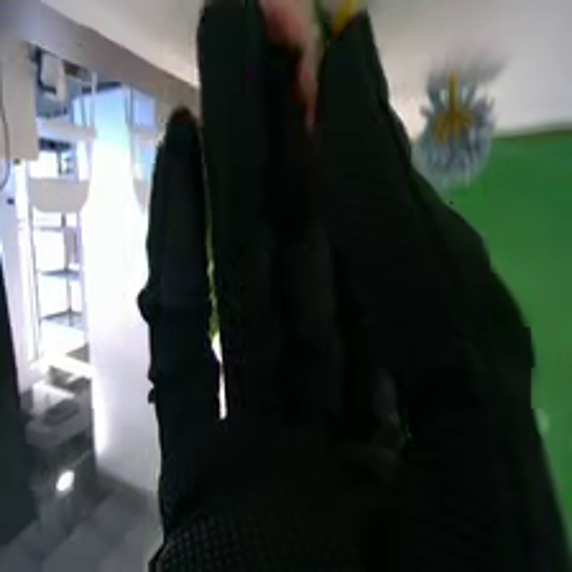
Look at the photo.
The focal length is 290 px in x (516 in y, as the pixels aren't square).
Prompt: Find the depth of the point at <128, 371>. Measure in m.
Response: 2.88

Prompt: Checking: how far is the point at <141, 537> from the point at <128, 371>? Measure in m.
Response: 0.91

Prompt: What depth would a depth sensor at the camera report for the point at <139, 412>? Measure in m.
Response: 2.88

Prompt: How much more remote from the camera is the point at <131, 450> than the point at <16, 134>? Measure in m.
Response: 1.43

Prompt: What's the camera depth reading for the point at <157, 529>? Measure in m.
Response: 2.82

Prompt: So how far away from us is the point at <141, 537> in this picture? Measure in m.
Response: 2.75

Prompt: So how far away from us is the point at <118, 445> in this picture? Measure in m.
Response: 3.03

